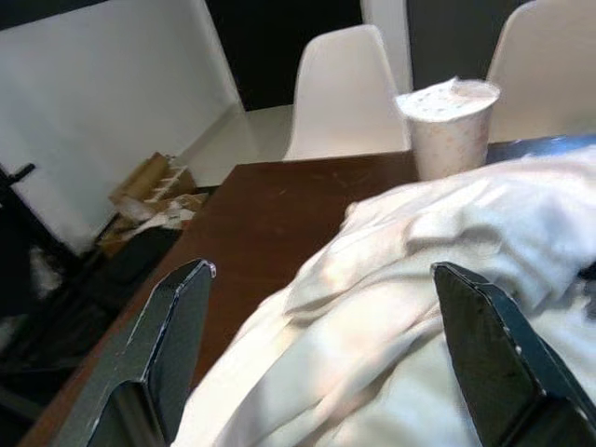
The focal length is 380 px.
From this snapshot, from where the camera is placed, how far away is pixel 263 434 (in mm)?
136

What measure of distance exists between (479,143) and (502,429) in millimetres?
331

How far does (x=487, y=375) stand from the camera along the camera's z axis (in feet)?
0.269

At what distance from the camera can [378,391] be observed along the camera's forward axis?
125 millimetres

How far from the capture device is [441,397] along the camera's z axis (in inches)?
4.43

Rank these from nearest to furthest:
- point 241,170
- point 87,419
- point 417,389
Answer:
1. point 87,419
2. point 417,389
3. point 241,170

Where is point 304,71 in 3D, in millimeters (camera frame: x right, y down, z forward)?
(18, -410, 1015)

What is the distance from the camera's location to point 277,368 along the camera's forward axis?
0.147 meters

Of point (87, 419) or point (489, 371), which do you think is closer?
point (87, 419)

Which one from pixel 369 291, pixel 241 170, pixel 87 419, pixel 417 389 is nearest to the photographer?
pixel 87 419

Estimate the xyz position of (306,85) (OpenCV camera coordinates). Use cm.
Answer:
(2.3, -37.8, 102.8)

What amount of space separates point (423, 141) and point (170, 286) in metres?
0.333

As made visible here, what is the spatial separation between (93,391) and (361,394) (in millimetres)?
86

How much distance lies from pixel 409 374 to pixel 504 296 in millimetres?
46

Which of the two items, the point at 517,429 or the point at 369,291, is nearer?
the point at 517,429

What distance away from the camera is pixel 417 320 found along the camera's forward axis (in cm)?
13.2

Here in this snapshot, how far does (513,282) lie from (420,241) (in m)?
0.036

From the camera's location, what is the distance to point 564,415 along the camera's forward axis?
0.212ft

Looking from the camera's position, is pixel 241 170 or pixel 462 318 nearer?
pixel 462 318

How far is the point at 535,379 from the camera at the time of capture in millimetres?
68

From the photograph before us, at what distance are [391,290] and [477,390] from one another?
0.194 ft

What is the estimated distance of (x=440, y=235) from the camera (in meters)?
0.147

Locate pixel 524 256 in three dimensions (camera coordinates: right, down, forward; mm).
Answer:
(78, 11, 132)
